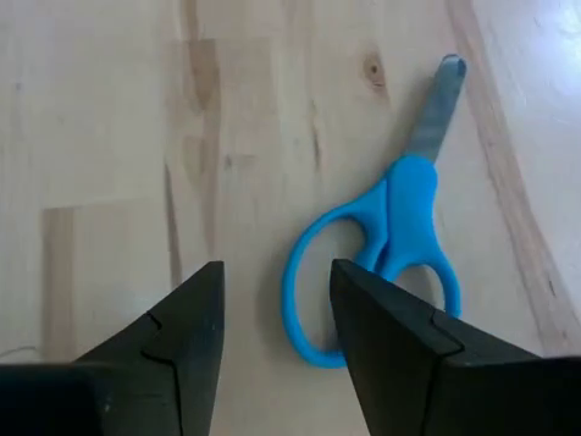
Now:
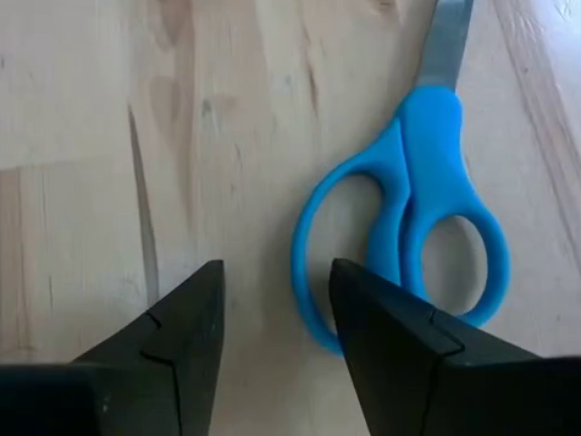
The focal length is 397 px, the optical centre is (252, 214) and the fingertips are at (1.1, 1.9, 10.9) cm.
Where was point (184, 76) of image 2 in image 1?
[211, 136]
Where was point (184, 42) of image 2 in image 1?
[212, 109]
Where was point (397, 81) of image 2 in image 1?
[387, 148]
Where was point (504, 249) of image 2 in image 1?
[458, 296]
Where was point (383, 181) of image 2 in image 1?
[367, 226]
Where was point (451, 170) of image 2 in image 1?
[422, 225]
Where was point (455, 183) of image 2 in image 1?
[424, 237]
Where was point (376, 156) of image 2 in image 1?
[363, 206]
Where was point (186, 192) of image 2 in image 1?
[208, 231]
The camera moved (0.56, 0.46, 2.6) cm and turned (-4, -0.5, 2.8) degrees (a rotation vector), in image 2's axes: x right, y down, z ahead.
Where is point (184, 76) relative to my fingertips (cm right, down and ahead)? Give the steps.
In image 1: (211, 136)
Lens distortion: small
Without the rotation = (211, 136) rotated by (4, 0.5, -2.8) degrees = (209, 109)
Disparity in y = 109 - 76 = 33 px
Pixels from centre = 109 - 214 = -105 px
Depth = (focal length * move down - pixels from centre * move ahead) / disparity = (397 * 0.46 - (-105) * 2.6) / 33 = (182.62 - (-273)) / 33 = 455.62 / 33 = 13.8 cm
Right of the camera = (x - centre x) * depth / focal length = (184 - 252) * 13.8 / 397 = -2.4 cm
Down from the camera = (y - centre y) * depth / focal length = (76 - 214) * 13.8 / 397 = -4.8 cm
From the fingertips = (right, down, depth) - fingertips = (-2.4, -4.8, 13.8) - (1.1, 1.9, 10.9) = (-3.5, -6.7, 2.9) cm
Is that point where the fingertips would close? no
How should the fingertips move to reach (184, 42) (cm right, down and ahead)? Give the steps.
In image 1: (212, 109)
Lens distortion: small
Without the rotation = (212, 109) rotated by (4, 0.5, -2.8) degrees = (209, 81)
Disparity in y = 81 - 42 = 39 px
Pixels from centre = 81 - 214 = -133 px
Depth = (focal length * move down - pixels from centre * move ahead) / disparity = (397 * 0.46 - (-133) * 2.6) / 39 = (182.62 - (-345.8)) / 39 = 528.42 / 39 = 13.5 cm
Right of the camera = (x - centre x) * depth / focal length = (184 - 252) * 13.5 / 397 = -2.3 cm
Down from the camera = (y - centre y) * depth / focal length = (42 - 214) * 13.5 / 397 = -5.8 cm
From the fingertips = (right, down, depth) - fingertips = (-2.3, -5.8, 13.5) - (1.1, 1.9, 10.9) = (-3.4, -7.7, 2.6) cm
Is that point where the fingertips would close? no
